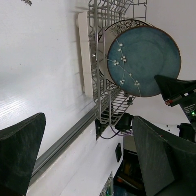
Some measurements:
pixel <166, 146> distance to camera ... 3.1 in.
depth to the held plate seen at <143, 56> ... 18.5 in.
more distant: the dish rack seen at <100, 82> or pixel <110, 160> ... Pixel <110, 160>.
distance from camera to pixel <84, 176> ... 28.2 in.
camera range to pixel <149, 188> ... 4.0 in.
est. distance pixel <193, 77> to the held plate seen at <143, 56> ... 19.1 in.
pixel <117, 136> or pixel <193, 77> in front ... Pixel <193, 77>.
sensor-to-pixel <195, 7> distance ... 28.0 in.
